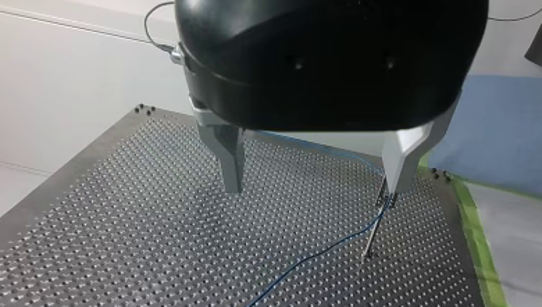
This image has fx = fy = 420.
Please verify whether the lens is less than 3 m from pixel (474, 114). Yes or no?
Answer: yes
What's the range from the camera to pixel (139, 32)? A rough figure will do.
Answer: roughly 1.6 m
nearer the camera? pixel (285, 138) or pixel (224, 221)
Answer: pixel (224, 221)
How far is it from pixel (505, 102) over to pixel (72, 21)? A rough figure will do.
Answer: roughly 1.5 m
